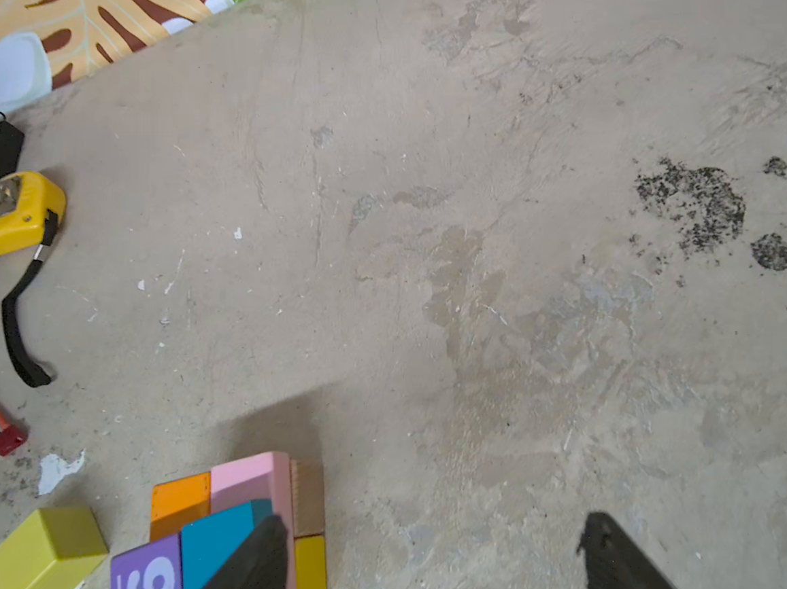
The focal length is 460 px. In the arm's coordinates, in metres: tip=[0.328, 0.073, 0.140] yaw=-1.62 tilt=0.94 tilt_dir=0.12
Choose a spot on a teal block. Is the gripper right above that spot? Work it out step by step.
Teal block: at (213, 535)
Going straight down, the gripper lands at: (493, 530)
Gap right in the picture ≈ -0.100 m
Gap up in the picture ≈ 0.000 m
Picture right, in the arm's axes = (cos(yaw), sin(yaw)) = (cos(-1.62), sin(-1.62)) = (-0.049, -0.999)
Picture up, in the arm's axes = (-sin(yaw), cos(yaw)) = (0.999, -0.049)
Move = gap right × picture right + gap up × picture up = -0.100 × (-0.049, -0.999) + 0.000 × (0.999, -0.049) = (0.005, 0.100) m
New position = tip + move = (0.328, 0.073) + (0.005, 0.100) = (0.333, 0.173) m
Length of the move = √(0.005² + 0.100²) = 0.100 m
Lined up (within 0.02 m)? 0.100 ≥ 0.02, so no
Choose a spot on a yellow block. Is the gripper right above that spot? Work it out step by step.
Yellow block: at (50, 552)
Going straight down, the gripper lands at: (493, 530)
Gap right in the picture ≈ -0.206 m
Gap up in the picture ≈ -0.007 m
Picture right, in the arm's axes = (cos(yaw), sin(yaw)) = (cos(-1.62), sin(-1.62)) = (-0.049, -0.999)
Picture up, in the arm's axes = (-sin(yaw), cos(yaw)) = (0.999, -0.049)
Move = gap right × picture right + gap up × picture up = -0.206 × (-0.049, -0.999) + (-0.007) × (0.999, -0.049) = (0.003, 0.206) m
New position = tip + move = (0.328, 0.073) + (0.003, 0.206) = (0.331, 0.279) m
Length of the move = √(0.003² + 0.206²) = 0.206 m
Lined up (within 0.02 m)? 0.206 ≥ 0.02, so no
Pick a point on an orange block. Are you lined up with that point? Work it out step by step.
Orange block: at (182, 498)
Going straight down, the gripper lands at: (493, 530)
Gap right in the picture ≈ -0.129 m
Gap up in the picture ≈ 0.013 m
Picture right, in the arm's axes = (cos(yaw), sin(yaw)) = (cos(-1.62), sin(-1.62)) = (-0.049, -0.999)
Picture up, in the arm's axes = (-sin(yaw), cos(yaw)) = (0.999, -0.049)
Move = gap right × picture right + gap up × picture up = -0.129 × (-0.049, -0.999) + 0.013 × (0.999, -0.049) = (0.019, 0.128) m
New position = tip + move = (0.328, 0.073) + (0.019, 0.128) = (0.347, 0.201) m
Length of the move = √(0.019² + 0.128²) = 0.129 m
Lined up (within 0.02 m)? 0.129 ≥ 0.02, so no
